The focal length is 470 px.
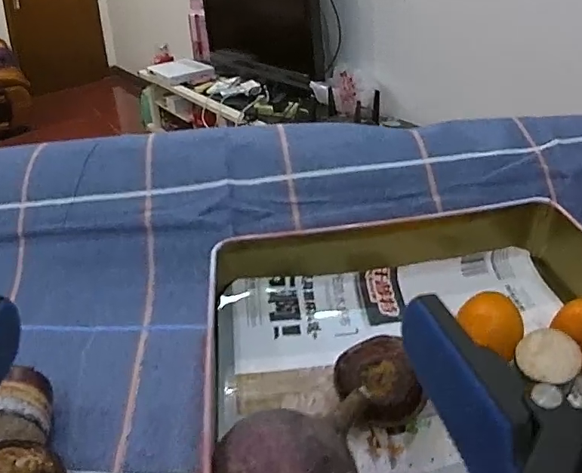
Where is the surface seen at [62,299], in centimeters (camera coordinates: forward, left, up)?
(25.0, 13.4, -4.1)

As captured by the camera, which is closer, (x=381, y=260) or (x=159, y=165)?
(x=381, y=260)

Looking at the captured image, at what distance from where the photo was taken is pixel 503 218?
25.4cm

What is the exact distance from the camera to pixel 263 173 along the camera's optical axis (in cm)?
28.5

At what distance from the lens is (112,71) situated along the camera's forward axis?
4030 mm

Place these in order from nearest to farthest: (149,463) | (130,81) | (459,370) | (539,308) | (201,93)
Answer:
(459,370) → (149,463) → (539,308) → (201,93) → (130,81)

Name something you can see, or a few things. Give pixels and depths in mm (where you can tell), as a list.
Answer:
- pink tin (374, 241): 246 mm
- round taro (377, 380)
- big purple root (283, 459): 126 mm

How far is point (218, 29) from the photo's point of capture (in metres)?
1.87

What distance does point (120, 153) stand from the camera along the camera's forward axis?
292 millimetres

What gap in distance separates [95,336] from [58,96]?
409.7 cm

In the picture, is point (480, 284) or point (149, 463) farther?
point (480, 284)

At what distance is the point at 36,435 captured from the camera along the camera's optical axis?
0.518 ft

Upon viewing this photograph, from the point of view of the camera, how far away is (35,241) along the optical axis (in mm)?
268

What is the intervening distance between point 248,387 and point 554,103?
1.11 metres

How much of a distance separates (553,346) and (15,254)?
309mm

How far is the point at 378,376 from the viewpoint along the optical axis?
0.593 feet

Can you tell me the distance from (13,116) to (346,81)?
2.46 meters

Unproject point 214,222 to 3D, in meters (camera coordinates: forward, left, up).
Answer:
(0.272, 0.045, 0.008)
